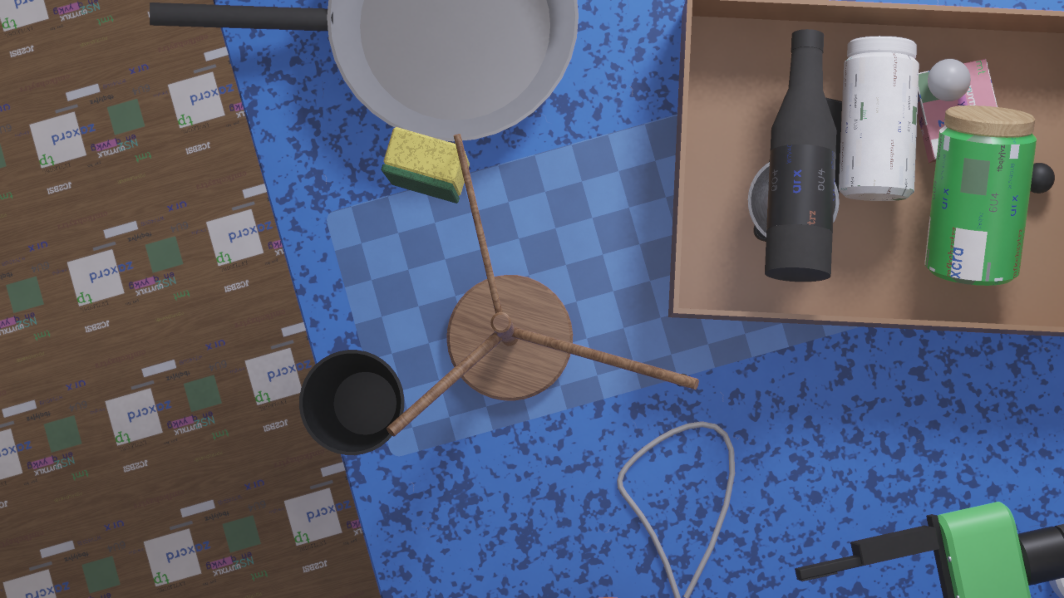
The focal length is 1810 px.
Input: From this vantage point, how far off is the jar at 879,119? A rough figure will do.
Output: 6 feet.
Input: I'd like the distance from the camera to the bottle at 802,171. A rough figure will do.
Output: 5 feet.
Input: How far back from the lens is the sponge at 423,165? A rough figure will do.
Output: 5 feet.
Input: What depth would a depth sensor at the camera report for the spot at pixel 455,87? A rough figure will do.
Output: 6 feet.
Input: Compare the depth of the spot at pixel 121,463 and the spot at pixel 746,278. Which is farther?
Output: The spot at pixel 121,463.
